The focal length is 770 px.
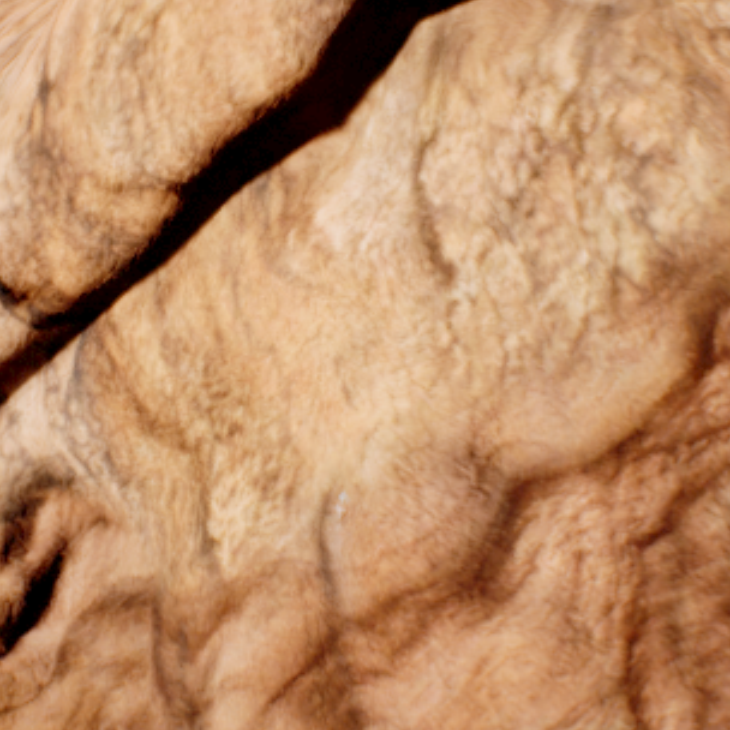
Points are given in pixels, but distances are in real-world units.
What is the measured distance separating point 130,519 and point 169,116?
3.92 meters

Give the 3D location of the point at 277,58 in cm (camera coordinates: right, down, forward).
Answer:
(-68, -237, 564)

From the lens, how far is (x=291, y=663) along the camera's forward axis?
6785 millimetres

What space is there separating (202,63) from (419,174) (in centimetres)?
193

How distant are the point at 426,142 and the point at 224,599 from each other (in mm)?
4188

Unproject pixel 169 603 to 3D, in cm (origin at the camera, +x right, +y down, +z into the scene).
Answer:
(-180, 211, 704)

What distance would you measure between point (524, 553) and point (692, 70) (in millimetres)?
3916

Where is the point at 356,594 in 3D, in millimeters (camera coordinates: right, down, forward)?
(-114, 1748, 6300)

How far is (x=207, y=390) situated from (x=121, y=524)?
196cm

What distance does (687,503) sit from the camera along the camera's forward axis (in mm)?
6116

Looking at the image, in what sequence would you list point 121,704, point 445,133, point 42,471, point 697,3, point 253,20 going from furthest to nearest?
point 121,704
point 42,471
point 697,3
point 445,133
point 253,20

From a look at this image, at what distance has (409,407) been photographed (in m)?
6.38

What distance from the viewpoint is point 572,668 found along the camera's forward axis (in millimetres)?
6409

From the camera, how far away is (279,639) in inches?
266

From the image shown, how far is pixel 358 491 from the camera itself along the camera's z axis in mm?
6330

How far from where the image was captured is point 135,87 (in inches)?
228

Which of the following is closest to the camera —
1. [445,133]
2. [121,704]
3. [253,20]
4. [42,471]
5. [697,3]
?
[253,20]

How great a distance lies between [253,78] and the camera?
18.7 ft

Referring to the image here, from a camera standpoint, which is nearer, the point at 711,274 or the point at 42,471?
the point at 711,274

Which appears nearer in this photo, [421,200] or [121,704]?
[421,200]

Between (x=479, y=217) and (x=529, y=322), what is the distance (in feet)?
3.12

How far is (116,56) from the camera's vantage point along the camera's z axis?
5.78 meters
